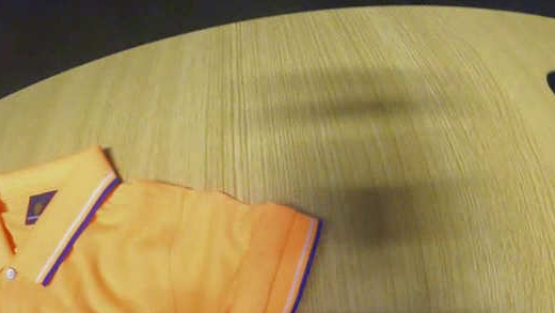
The estimated depth of pixel (474,213) from the camera is 7.2 in.
The estimated depth of pixel (222,46) from the camera is 12.0 in.
The estimated depth of pixel (450,306) from the camera is 6.1 in.
The estimated depth of pixel (146,285) from the camera is 7.1 in.
The estimated depth of pixel (143,60) from the camera is 12.5 in.
The estimated depth of pixel (70,186) from the camera is 8.8 in.
